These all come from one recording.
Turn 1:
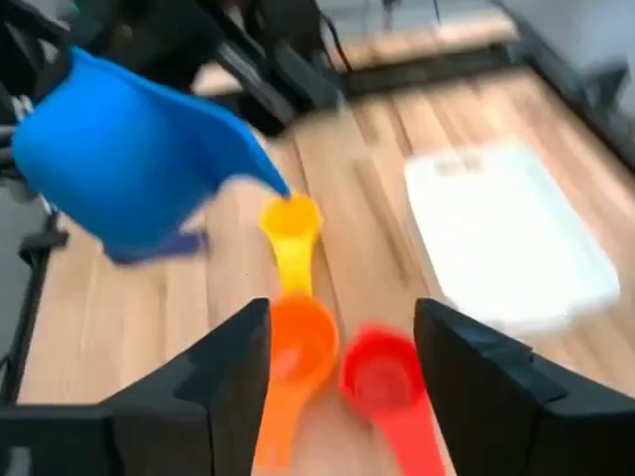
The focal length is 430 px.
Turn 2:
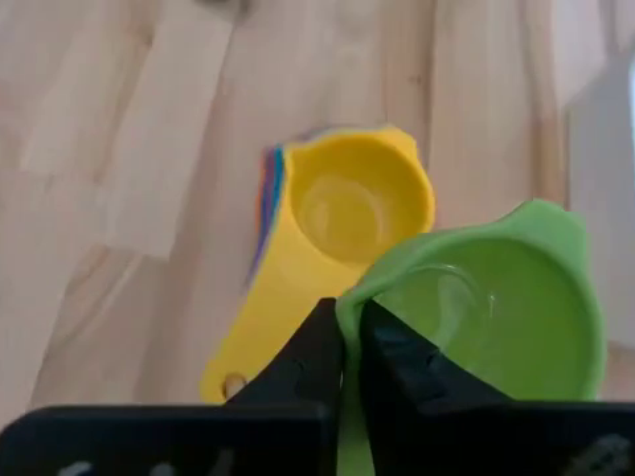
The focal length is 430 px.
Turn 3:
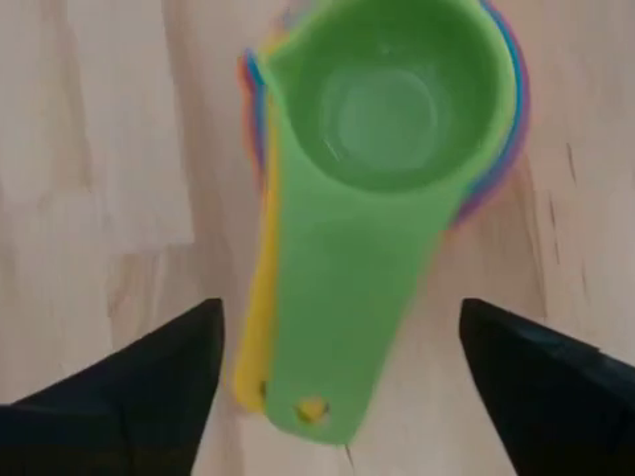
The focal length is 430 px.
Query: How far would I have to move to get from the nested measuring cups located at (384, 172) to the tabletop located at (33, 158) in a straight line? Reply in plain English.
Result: The distance is about 16.6 cm.
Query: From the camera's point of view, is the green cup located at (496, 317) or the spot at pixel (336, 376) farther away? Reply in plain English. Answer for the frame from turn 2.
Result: It would be the green cup located at (496, 317).
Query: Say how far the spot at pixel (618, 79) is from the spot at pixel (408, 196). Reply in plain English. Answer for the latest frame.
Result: roughly 12.3 cm
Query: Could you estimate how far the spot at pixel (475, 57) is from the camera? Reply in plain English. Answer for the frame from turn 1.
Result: Roughly 68.6 cm.
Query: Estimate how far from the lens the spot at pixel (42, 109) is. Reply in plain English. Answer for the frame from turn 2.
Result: Roughly 23.4 cm from the viewpoint.
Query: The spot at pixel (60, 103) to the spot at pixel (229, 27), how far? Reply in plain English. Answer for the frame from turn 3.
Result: Somewhere around 8.6 cm.
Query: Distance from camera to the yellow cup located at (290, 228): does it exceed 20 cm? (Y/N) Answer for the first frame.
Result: Y
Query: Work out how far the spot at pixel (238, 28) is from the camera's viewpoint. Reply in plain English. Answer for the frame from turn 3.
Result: That's 18.6 cm.
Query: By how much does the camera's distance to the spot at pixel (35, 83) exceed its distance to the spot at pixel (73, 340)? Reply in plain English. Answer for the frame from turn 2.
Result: Estimated 3.8 cm.
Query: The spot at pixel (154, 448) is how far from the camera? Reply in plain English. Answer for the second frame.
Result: Approximately 3.5 cm.
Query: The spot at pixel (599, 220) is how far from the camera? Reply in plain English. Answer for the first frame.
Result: 49.3 cm.
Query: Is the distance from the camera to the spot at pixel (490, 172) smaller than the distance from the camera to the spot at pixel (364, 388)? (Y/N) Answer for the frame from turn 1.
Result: N
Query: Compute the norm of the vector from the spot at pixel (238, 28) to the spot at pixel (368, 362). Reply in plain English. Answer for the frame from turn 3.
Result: Looks like 15.1 cm.
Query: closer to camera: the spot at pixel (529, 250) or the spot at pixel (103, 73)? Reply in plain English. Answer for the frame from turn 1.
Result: Should be the spot at pixel (103, 73).
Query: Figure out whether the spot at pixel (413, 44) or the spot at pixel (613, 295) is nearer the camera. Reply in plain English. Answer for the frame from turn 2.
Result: Looks like the spot at pixel (613, 295).
